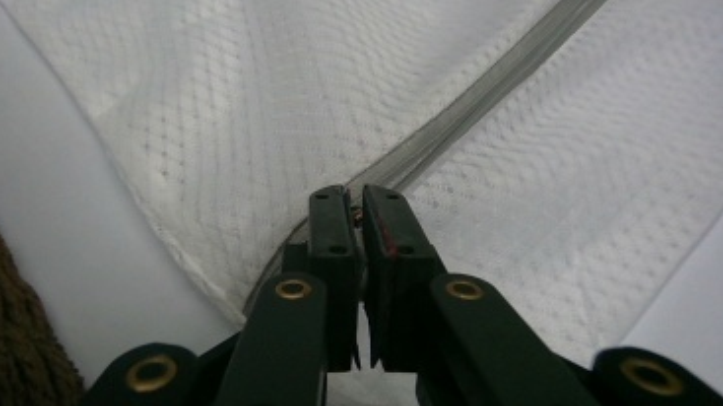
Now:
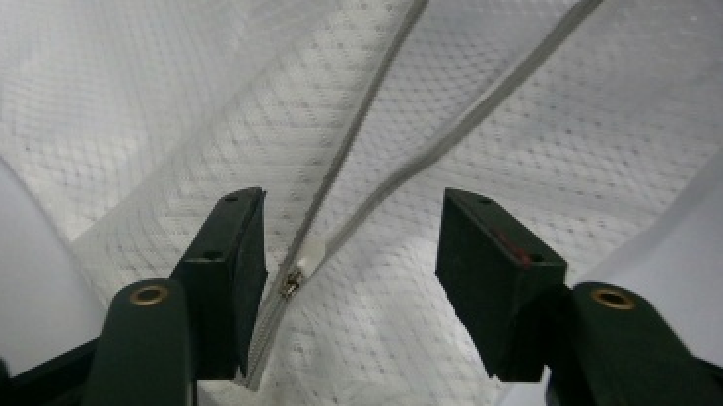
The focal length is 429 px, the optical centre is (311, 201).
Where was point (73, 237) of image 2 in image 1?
[95, 119]
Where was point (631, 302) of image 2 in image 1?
on the gripper
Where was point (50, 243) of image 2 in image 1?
[70, 123]
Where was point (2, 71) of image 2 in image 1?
out of view
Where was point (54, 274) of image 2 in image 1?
[71, 154]
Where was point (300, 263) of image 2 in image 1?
moved
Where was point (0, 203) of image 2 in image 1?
[23, 84]
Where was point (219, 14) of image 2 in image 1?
out of view
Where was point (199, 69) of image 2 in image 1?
out of view
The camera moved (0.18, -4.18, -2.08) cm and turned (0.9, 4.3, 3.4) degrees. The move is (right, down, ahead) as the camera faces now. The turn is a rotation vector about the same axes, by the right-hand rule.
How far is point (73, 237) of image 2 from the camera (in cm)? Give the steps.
Match in image 1: (95, 119)
Lens distortion: small
Without the rotation = (95, 119) rotated by (-0.9, -4.3, -3.4) degrees = (49, 137)
Shift in y = 137 - 237 = -100 px
Pixels from centre = 137 - 201 = -64 px
Depth = (focal length × move down - pixels from centre × move ahead) / shift = (429 × (-4.18) - (-64) × (-2.08)) / (-100) = (-1793.22 - 133.12) / (-100) = -1926.34 / (-100) = 19.3 cm
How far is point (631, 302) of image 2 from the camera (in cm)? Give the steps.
Match in image 1: it moves with the camera, so can't triangulate
Depth by eye ≈ 6.5 cm
